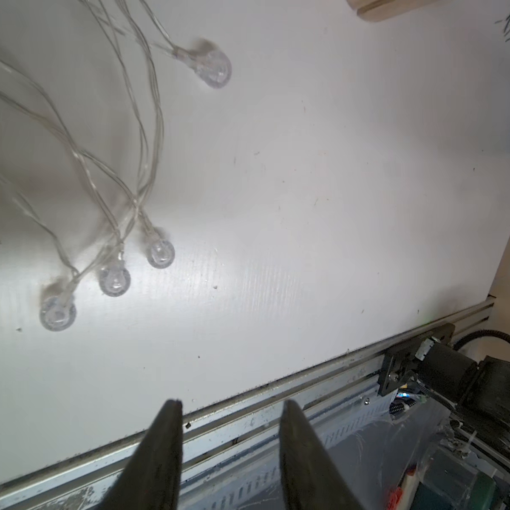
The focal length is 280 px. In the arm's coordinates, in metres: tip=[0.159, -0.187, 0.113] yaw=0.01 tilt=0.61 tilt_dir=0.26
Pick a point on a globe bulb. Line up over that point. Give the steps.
Globe bulb: pixel (112, 279)
Where the gripper would land: (139, 295)
Error right in the picture ≈ -0.014 m
Error up in the picture ≈ 0.013 m
Picture right, in the arm's axes = (cos(yaw), sin(yaw)) = (cos(0.01), sin(0.01)) = (1.000, 0.010)
Picture up, in the arm's axes = (-sin(yaw), cos(yaw)) = (-0.010, 1.000)
Move = error right × picture right + error up × picture up = -0.014 × (1.000, 0.010) + 0.013 × (-0.010, 1.000) = (-0.014, 0.013) m
Goal = tip + move = (0.159, -0.187) + (-0.014, 0.013) = (0.145, -0.174) m
Length of the move = √((-0.014)² + 0.013²) = 0.019 m
Lined up already (within 0.02 m)? 0.019 < 0.02, so yes
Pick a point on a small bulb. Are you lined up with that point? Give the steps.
Small bulb: pixel (59, 315)
Where the gripper would land: (139, 295)
Error right in the picture ≈ -0.043 m
Error up in the picture ≈ -0.001 m
Picture right, in the arm's axes = (cos(yaw), sin(yaw)) = (cos(0.01), sin(0.01)) = (1.000, 0.010)
Picture up, in the arm's axes = (-sin(yaw), cos(yaw)) = (-0.010, 1.000)
Move = error right × picture right + error up × picture up = -0.043 × (1.000, 0.010) + (-0.001) × (-0.010, 1.000) = (-0.043, -0.001) m
Goal = tip + move = (0.159, -0.187) + (-0.043, -0.001) = (0.116, -0.188) m
Length of the move = √((-0.043)² + (-0.001)²) = 0.043 m
Lined up (within 0.02 m)? 0.043 ≥ 0.02, so no
